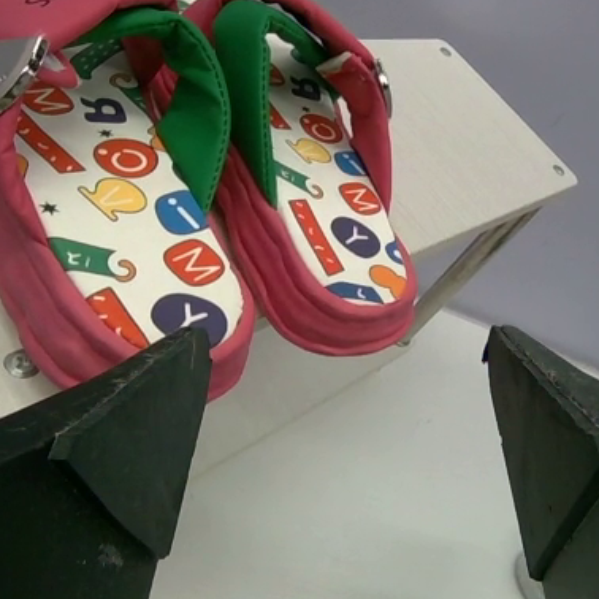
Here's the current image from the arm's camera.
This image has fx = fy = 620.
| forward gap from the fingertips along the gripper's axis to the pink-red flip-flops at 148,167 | 11 cm |
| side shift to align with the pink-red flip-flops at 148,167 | 9 cm to the left |
